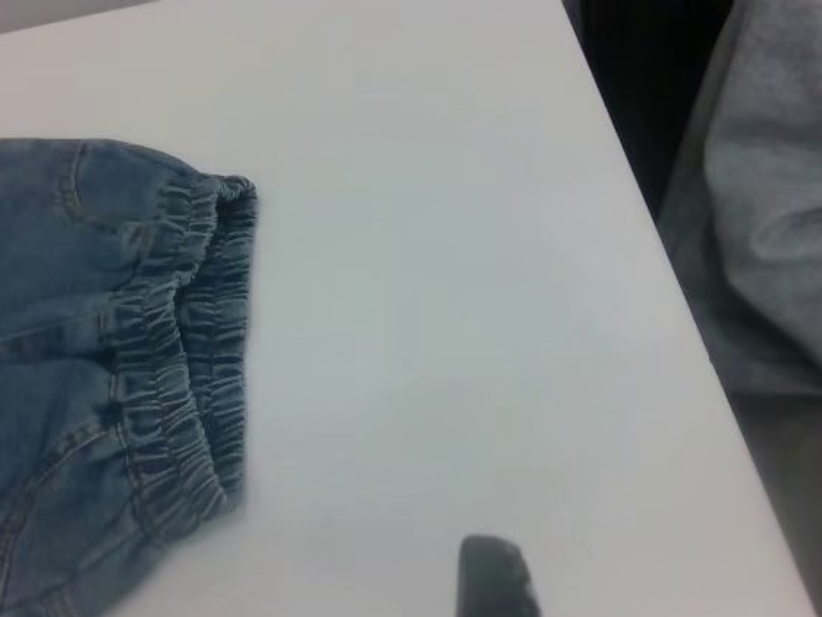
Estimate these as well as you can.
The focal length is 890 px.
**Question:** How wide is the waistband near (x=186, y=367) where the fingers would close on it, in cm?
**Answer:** 7 centimeters

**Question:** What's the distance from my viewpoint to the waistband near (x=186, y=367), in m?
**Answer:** 0.47 meters

